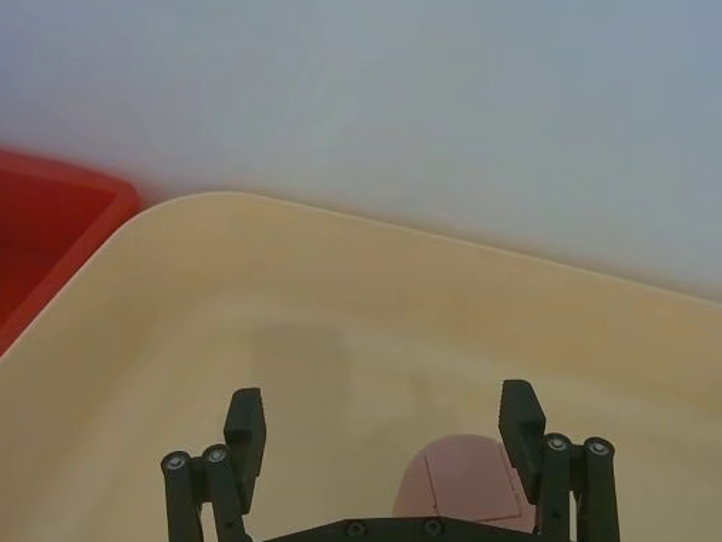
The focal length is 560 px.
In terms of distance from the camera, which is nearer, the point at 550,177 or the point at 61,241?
the point at 550,177

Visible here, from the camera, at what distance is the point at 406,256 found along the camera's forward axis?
27.1cm

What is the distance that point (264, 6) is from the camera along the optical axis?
0.229m

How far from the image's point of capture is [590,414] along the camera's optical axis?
283 millimetres

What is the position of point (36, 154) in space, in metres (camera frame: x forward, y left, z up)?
(0.320, 0.185, 0.067)

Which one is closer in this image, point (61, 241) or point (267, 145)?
point (267, 145)

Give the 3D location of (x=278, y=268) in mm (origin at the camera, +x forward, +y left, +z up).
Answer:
(300, 44, 1)

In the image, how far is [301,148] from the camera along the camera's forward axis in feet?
0.891

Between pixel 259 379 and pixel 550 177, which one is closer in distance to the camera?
pixel 550 177

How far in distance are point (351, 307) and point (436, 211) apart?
0.071 metres

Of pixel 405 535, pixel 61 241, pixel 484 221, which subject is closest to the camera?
pixel 405 535

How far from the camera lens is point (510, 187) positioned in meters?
0.255

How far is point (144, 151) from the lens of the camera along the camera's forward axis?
29.8 cm

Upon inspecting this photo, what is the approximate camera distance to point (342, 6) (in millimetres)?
221

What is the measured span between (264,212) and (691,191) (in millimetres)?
191

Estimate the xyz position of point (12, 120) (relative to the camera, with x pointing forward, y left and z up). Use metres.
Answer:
(0.308, 0.192, 0.083)

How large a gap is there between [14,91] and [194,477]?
25.5cm

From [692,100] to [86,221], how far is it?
292 mm

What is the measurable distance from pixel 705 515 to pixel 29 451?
0.298m

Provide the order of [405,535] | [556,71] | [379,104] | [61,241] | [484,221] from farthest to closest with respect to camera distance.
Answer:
[61,241] > [484,221] > [379,104] > [556,71] > [405,535]

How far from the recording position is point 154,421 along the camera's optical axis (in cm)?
27.3

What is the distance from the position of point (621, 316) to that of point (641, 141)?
80 millimetres

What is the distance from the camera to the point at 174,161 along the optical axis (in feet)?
0.974
